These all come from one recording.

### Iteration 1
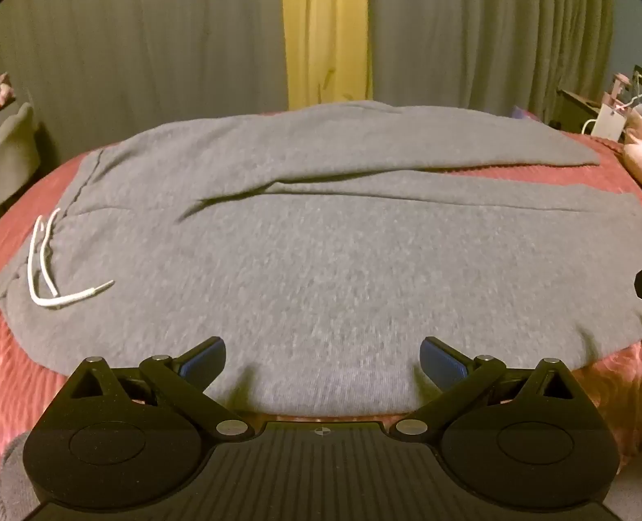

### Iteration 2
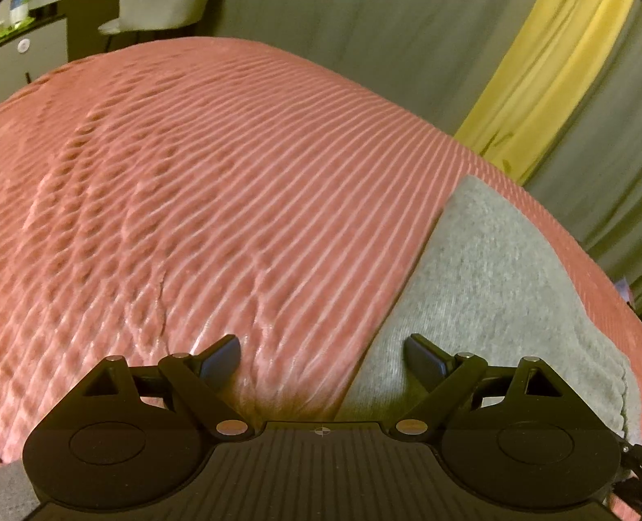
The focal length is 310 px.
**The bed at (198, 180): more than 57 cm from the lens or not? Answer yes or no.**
no

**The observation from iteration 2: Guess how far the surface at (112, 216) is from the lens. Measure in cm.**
18.4 cm

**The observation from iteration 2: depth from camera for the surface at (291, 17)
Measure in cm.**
96.9 cm

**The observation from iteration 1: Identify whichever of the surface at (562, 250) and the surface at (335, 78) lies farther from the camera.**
the surface at (335, 78)

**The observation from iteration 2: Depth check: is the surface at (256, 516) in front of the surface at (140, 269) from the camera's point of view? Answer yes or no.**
yes

